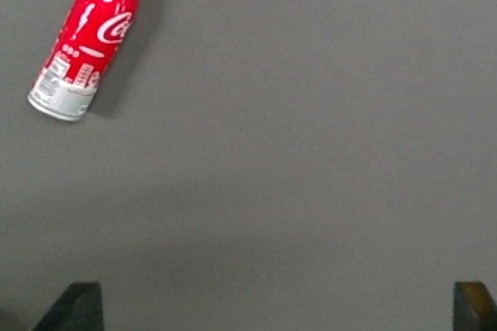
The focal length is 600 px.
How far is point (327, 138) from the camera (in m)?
0.599
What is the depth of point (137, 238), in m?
0.608
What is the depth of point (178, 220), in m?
0.607
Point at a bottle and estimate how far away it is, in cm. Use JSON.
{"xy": [101, 17], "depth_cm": 53.2}
